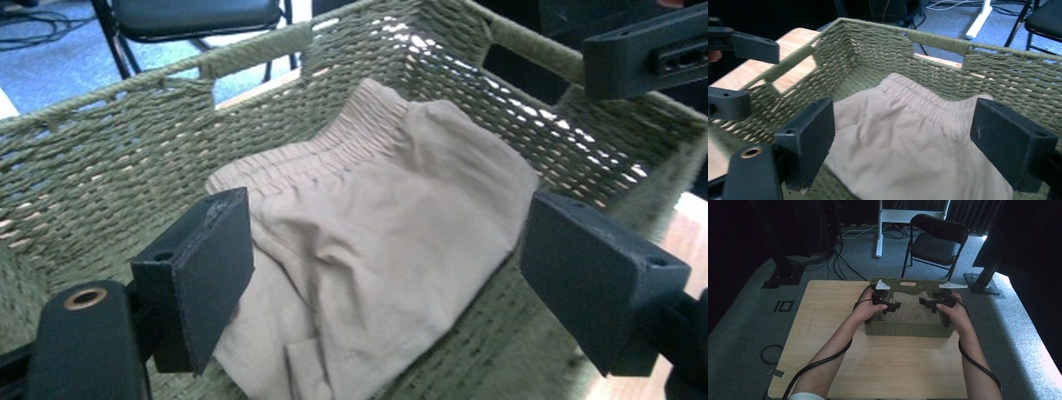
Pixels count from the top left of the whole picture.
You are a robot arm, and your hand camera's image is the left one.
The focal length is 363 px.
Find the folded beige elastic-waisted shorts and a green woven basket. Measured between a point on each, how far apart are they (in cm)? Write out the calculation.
Folded beige elastic-waisted shorts: pixel (375, 224), depth ≈ 27.0 cm
Green woven basket: pixel (109, 158), depth ≈ 22.2 cm
Difference across the image ≈ 17.4 cm
Depth difference = 27.0 − 22.2 = 4.8 cm
Total distance = √(difference across the image² + depth difference²) = √(17.4² + 4.8²) = 18.0 cm
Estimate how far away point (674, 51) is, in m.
0.116
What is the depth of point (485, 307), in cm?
26.5
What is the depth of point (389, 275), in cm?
23.6
